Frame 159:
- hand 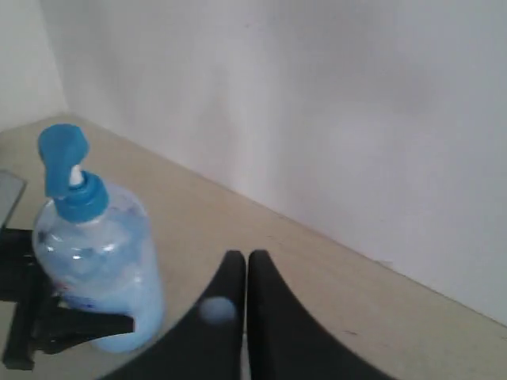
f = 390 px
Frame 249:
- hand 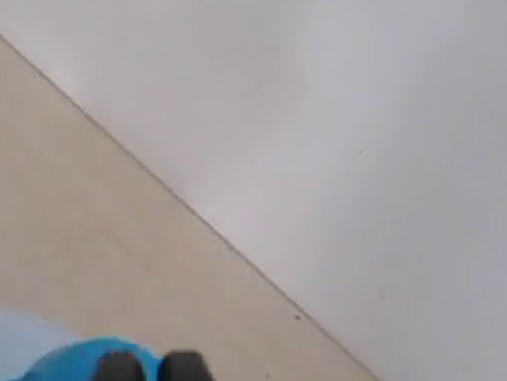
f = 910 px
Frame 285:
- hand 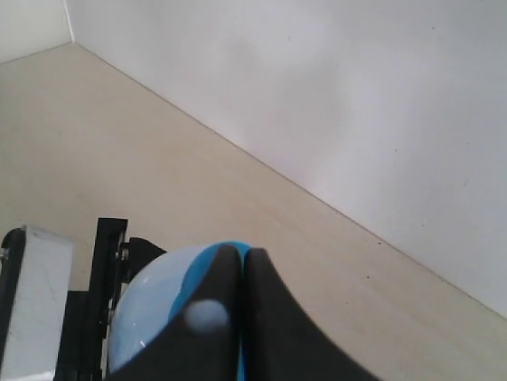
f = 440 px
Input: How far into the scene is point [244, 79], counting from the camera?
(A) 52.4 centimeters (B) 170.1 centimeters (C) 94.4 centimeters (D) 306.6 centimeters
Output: (A) 52.4 centimeters
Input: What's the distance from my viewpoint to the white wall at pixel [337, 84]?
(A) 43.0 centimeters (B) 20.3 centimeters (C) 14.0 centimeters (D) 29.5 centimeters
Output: (A) 43.0 centimeters
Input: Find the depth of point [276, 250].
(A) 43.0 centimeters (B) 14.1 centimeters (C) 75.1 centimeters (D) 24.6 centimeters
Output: (A) 43.0 centimeters
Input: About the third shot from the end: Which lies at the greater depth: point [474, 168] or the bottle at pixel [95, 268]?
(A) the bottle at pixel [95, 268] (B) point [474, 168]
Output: (B) point [474, 168]
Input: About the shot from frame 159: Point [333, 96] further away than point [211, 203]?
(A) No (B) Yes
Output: (A) No
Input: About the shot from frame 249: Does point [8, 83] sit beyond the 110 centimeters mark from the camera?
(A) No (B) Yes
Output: (A) No
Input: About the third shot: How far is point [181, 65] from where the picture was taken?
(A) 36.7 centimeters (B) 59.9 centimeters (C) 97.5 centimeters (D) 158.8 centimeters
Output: (B) 59.9 centimeters
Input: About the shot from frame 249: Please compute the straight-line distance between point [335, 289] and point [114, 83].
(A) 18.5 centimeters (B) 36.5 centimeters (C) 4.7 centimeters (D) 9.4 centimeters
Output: (A) 18.5 centimeters
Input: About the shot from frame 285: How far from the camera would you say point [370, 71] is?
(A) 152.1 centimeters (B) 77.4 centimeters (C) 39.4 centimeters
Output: (C) 39.4 centimeters
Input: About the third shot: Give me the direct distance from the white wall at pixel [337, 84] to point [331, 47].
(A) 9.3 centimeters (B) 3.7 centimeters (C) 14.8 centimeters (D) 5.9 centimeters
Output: (B) 3.7 centimeters
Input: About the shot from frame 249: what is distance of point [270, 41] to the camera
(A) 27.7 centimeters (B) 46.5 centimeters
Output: (B) 46.5 centimeters
